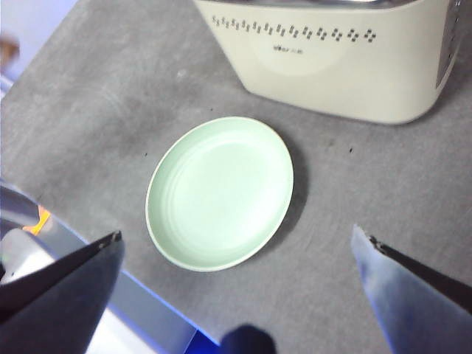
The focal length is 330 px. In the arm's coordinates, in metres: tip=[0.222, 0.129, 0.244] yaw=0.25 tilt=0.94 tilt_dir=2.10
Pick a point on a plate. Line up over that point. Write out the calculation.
Plate: pixel (220, 193)
Spot straight below the gripper: (323, 315)
Offset right in the picture ≈ -0.112 m
Offset up in the picture ≈ 0.145 m
Picture right, in the arm's axes = (cos(yaw), sin(yaw)) = (cos(0.25), sin(0.25)) = (0.969, 0.247)
Picture up, in the arm's axes = (-sin(yaw), cos(yaw)) = (-0.247, 0.969)
Move = offset right × picture right + offset up × picture up = -0.112 × (0.969, 0.247) + 0.145 × (-0.247, 0.969) = (-0.144, 0.113) m
New position = tip + move = (0.222, 0.129) + (-0.144, 0.113) = (0.078, 0.242) m
Distance to move = √((-0.144)² + 0.113²) = 0.183 m
Lined up to begin with (within 0.02 m)? 0.183 ≥ 0.02, so no
